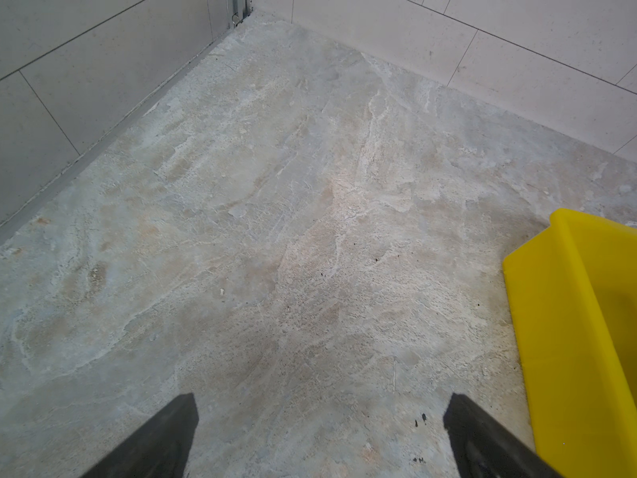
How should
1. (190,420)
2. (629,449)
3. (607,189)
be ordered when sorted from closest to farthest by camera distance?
(190,420), (629,449), (607,189)

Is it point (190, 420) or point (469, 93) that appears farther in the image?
point (469, 93)

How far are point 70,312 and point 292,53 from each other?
0.401 m

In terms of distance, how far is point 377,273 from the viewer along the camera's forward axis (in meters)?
0.247

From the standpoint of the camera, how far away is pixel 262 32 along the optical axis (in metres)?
0.427

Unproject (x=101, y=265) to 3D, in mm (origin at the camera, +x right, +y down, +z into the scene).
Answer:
(-167, 19, 211)

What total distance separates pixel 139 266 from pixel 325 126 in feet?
0.801

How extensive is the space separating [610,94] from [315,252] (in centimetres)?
51.3

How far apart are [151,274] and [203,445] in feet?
0.397

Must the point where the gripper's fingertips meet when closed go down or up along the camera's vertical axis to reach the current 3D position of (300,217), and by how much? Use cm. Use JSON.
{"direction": "up", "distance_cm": 7.2}

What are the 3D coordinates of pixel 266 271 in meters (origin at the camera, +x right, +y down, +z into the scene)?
(-0.044, 0.027, 0.230)

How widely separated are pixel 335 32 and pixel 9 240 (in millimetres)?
479

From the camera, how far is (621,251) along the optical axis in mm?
245

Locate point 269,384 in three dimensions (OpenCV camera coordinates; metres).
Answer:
(-0.035, 0.097, 0.189)

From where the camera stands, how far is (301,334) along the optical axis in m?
0.209

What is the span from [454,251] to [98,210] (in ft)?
1.093

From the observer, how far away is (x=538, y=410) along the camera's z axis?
200 millimetres

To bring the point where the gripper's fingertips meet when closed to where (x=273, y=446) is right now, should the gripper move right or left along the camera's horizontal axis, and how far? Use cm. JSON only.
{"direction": "left", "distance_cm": 3.1}

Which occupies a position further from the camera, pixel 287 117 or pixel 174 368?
pixel 287 117

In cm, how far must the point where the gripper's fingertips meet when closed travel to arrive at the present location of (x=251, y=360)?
11.8

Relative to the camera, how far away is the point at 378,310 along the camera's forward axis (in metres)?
0.229

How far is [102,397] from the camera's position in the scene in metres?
0.171

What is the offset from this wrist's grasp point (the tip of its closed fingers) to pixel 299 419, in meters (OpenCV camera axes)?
(-0.015, 0.062, 0.089)

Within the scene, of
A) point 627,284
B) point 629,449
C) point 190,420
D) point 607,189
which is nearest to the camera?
point 190,420

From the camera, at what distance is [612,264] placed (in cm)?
25.4

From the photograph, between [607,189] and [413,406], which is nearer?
[413,406]

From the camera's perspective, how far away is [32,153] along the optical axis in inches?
10.07
